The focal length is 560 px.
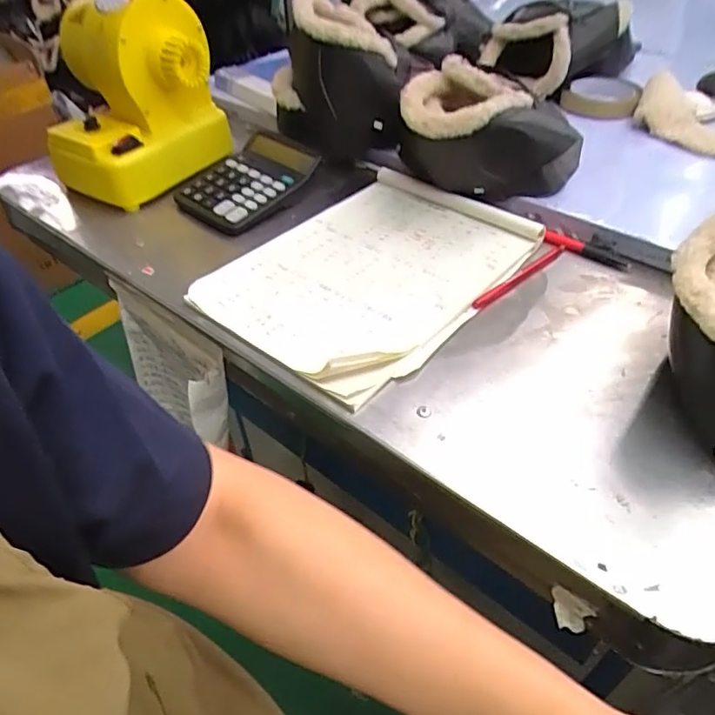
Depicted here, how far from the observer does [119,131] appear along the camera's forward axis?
0.649 meters

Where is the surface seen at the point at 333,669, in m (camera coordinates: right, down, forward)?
(-0.012, 0.150, 0.272)

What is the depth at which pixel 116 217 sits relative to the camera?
0.661 meters

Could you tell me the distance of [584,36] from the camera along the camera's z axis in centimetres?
77.1

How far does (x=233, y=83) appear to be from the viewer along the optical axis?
2.830 ft

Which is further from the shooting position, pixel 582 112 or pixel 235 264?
pixel 582 112

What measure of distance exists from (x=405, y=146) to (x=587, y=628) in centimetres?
51.4

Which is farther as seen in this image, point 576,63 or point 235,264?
point 576,63

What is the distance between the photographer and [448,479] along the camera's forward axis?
38.1 cm

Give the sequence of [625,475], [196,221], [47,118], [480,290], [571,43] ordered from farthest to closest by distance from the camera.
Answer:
[47,118] > [571,43] > [196,221] > [480,290] > [625,475]

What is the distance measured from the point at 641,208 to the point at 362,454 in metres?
0.483

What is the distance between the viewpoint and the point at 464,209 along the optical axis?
616 mm

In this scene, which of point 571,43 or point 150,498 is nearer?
point 150,498

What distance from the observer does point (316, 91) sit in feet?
2.040

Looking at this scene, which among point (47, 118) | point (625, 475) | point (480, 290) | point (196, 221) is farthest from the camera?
point (47, 118)

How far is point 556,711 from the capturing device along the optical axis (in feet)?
0.795

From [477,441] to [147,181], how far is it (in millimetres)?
469

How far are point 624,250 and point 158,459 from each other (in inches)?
19.54

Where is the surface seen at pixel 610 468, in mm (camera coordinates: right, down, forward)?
(172, 75, 382)

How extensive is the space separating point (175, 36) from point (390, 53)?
0.241 m

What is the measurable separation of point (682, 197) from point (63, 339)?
68.8 cm

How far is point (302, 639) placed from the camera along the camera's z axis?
0.272 meters

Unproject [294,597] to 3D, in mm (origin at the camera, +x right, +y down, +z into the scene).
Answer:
(-30, 115, 271)
